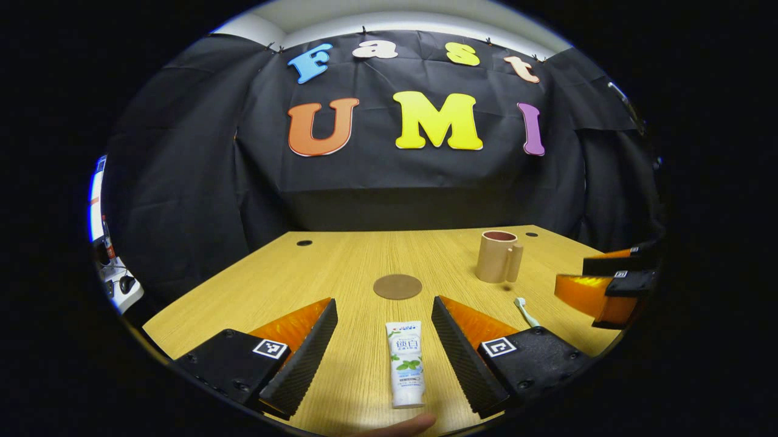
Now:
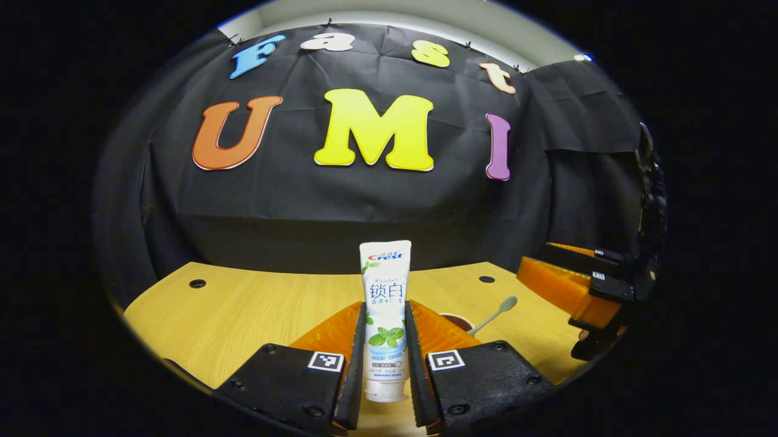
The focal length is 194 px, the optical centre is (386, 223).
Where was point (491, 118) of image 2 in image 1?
[522, 107]
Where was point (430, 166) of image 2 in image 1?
[481, 146]
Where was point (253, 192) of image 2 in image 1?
[355, 167]
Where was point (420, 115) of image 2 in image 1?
[467, 108]
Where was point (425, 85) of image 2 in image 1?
[466, 83]
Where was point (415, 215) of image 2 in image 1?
[473, 182]
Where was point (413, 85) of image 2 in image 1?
[456, 84]
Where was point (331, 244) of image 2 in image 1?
[413, 204]
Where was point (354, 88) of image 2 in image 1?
[413, 90]
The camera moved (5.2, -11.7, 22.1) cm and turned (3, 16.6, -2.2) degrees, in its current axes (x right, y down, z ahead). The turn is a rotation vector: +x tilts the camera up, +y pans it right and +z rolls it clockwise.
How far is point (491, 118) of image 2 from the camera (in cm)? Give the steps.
Same point in image 1: (522, 107)
Lens distortion: too large to triangulate
Depth by eye ≈ 62.6 cm
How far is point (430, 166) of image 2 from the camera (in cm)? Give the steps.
Same point in image 1: (481, 146)
Lens distortion: too large to triangulate
Depth by eye ≈ 60.0 cm
